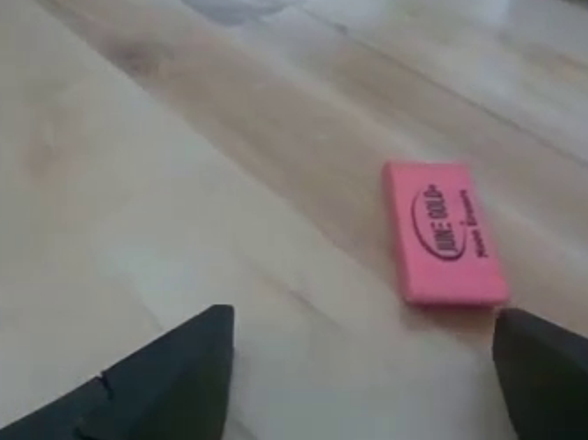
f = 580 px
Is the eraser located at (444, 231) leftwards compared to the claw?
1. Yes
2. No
2

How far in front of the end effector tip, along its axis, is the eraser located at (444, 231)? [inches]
0.4 inches.

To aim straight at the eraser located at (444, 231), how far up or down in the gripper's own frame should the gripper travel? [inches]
Up 0.6 inches.

